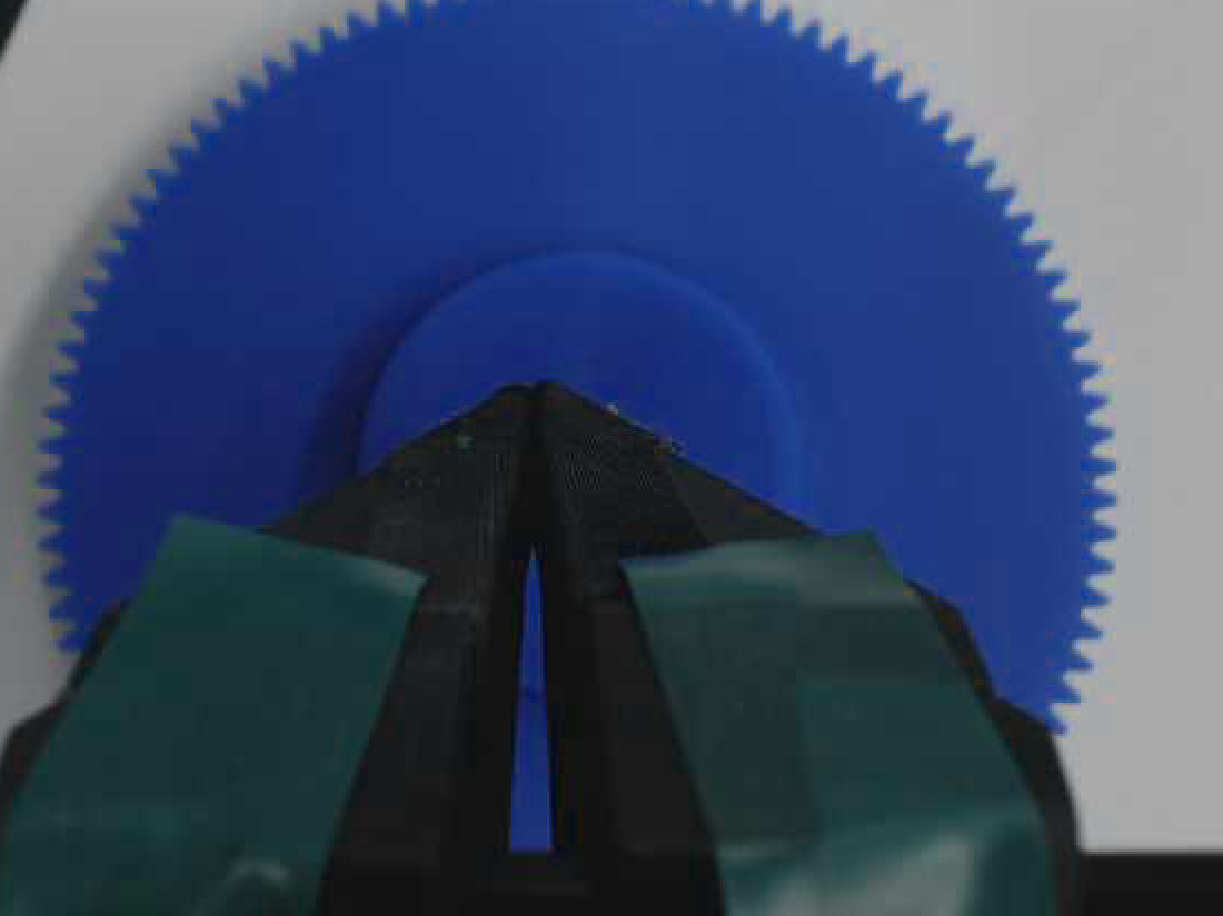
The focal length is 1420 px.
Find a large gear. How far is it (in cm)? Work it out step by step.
Pixel: (637, 194)
Endpoints: (91, 287), (1095, 369)
Apparent span = √((1095 - 91)² + (369 - 287)²) = 1007 px
Real span ≈ 12.9 cm
Distance = focal length × real span / apparent span = 1420 × 12.9 / 1007 = 18.2 cm
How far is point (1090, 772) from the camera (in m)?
0.191
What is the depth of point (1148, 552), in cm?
19.7
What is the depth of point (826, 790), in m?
0.065
